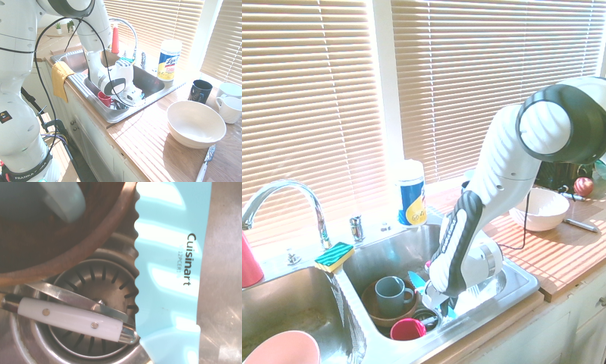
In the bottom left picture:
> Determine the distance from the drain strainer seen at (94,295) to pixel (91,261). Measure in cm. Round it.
3
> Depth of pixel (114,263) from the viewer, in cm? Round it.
21
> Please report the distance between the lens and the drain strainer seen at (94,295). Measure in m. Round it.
0.21
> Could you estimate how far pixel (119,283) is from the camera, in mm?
205
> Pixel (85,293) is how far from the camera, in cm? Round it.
21
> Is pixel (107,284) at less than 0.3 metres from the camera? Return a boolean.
true
